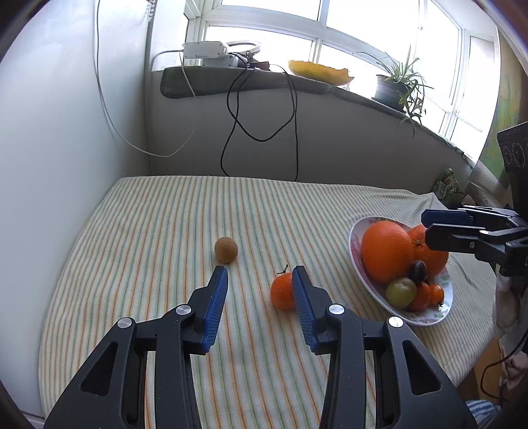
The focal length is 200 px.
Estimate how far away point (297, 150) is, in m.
0.526
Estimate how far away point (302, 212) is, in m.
0.289
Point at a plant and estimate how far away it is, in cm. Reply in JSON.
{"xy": [400, 72], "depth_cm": 44.0}
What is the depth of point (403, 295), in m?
0.146
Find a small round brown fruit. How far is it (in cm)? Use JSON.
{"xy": [226, 249], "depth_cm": 20.1}
